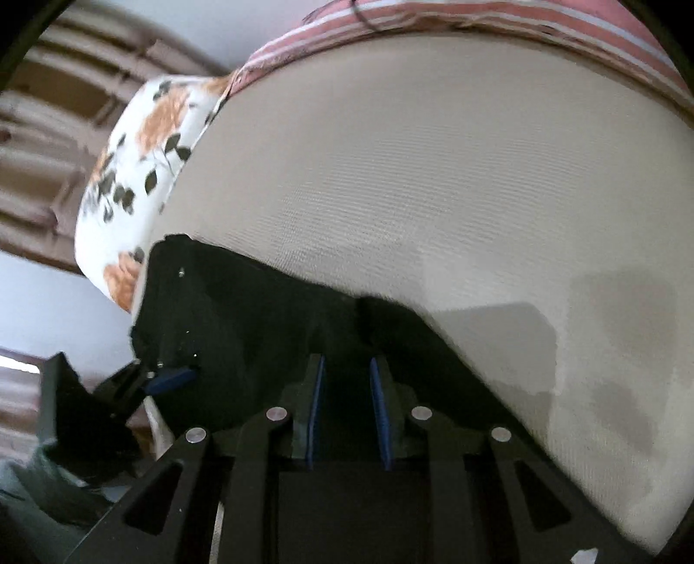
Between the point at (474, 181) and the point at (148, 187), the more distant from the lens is the point at (148, 187).
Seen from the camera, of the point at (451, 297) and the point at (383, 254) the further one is the point at (383, 254).
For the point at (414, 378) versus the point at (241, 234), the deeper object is the point at (241, 234).
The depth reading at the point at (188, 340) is 20cm.
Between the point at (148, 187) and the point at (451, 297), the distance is 62cm.
